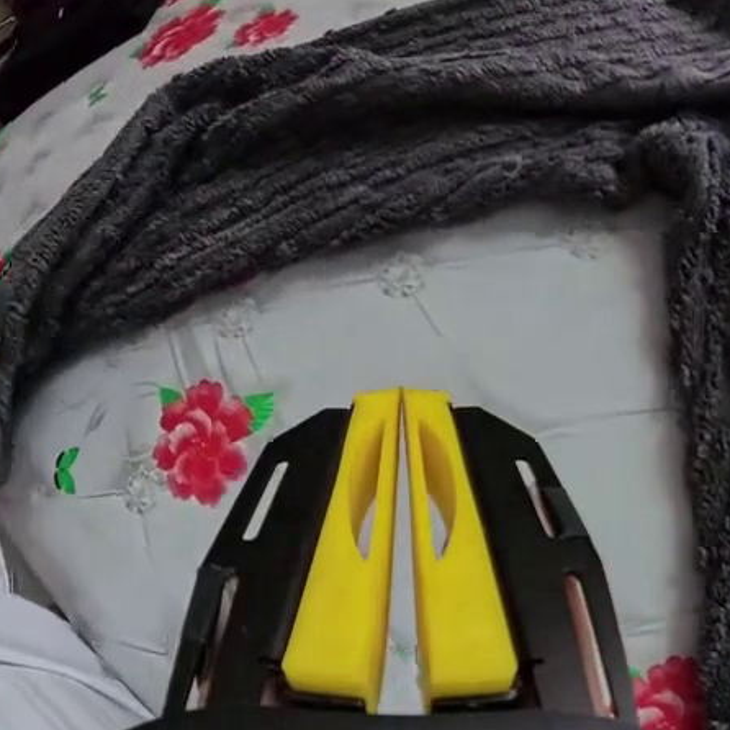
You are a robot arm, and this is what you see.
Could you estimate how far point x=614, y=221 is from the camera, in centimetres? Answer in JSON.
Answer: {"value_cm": 32.8}
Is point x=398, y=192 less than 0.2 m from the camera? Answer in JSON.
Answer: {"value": false}
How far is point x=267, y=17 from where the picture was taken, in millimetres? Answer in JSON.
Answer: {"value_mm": 578}
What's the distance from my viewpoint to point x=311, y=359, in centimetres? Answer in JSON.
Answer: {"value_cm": 35.7}
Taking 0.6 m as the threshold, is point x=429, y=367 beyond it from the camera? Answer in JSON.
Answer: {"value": false}
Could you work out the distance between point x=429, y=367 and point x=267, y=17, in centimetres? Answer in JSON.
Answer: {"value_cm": 61.0}
